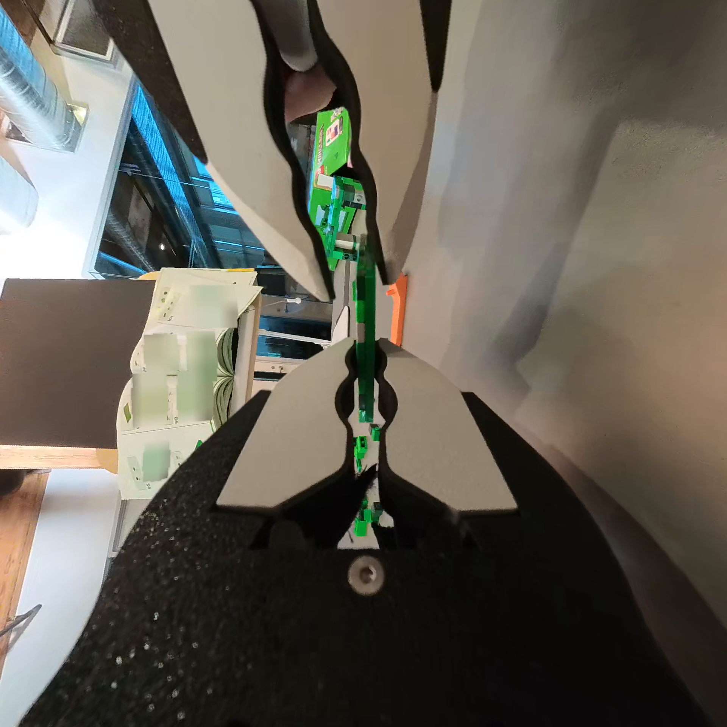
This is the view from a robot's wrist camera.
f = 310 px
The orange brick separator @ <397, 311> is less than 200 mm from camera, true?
no
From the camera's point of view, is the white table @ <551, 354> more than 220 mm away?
no
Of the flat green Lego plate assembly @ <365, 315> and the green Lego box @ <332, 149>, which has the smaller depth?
flat green Lego plate assembly
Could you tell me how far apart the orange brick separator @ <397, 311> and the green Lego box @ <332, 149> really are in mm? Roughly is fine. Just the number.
327
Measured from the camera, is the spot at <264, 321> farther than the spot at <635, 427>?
yes
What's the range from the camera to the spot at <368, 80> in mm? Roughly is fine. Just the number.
83
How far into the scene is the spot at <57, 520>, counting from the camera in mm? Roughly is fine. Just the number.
3043
